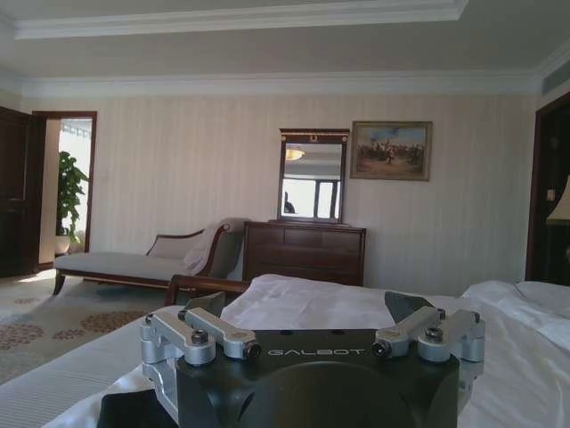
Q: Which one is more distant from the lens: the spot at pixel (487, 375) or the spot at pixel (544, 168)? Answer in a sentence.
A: Seen from the camera, of the spot at pixel (487, 375) and the spot at pixel (544, 168) the further one is the spot at pixel (544, 168).
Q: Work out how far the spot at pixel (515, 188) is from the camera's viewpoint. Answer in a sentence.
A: The spot at pixel (515, 188) sits 337 centimeters from the camera.
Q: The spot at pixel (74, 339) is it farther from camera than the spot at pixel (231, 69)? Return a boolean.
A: false
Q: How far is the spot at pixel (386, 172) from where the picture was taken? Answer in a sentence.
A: From the lens, the spot at pixel (386, 172) is about 360 centimeters away.
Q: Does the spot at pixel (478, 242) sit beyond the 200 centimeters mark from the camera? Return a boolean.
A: true
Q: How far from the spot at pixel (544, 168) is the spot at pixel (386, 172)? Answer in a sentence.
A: From the spot at pixel (386, 172) to the spot at pixel (544, 168) it is 140 centimeters.
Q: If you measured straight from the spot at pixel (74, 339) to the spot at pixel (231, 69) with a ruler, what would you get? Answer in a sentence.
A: A straight line from the spot at pixel (74, 339) to the spot at pixel (231, 69) would be 290 centimeters long.
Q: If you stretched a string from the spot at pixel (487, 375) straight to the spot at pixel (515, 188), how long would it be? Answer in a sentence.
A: The actual distance between the spot at pixel (487, 375) and the spot at pixel (515, 188) is close to 320 centimeters.
